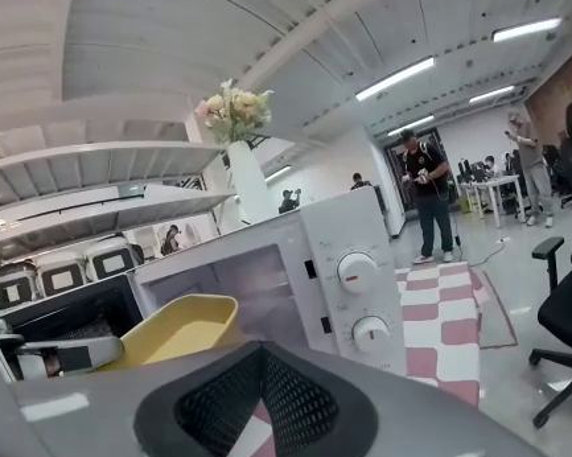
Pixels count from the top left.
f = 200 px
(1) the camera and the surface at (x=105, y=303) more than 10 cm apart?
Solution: Yes.
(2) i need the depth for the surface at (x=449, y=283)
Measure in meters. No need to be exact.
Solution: The camera is separated from the surface at (x=449, y=283) by 0.41 m.
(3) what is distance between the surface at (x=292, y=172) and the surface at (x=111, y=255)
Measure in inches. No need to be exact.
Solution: The distance separating the surface at (x=292, y=172) and the surface at (x=111, y=255) is roughly 181 in.
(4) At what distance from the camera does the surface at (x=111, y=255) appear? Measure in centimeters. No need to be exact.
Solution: From the lens, the surface at (x=111, y=255) is about 92 cm away.
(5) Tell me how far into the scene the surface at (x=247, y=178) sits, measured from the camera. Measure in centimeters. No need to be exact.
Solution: The z-distance from the camera to the surface at (x=247, y=178) is 45 cm.
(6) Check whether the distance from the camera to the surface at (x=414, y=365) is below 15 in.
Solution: Yes.
